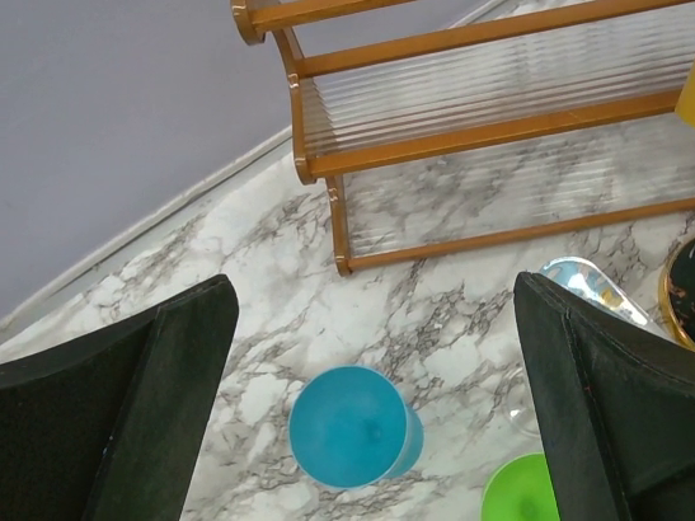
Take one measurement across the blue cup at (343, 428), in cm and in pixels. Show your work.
Real size ≈ 8.8 cm
Edges: (291, 443), (412, 409)
Size in the image = √((412 − 291)² + (443 − 409)²) = 126 px
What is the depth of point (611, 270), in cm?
53.4
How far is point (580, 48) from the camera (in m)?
0.654
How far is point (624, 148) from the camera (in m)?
0.596
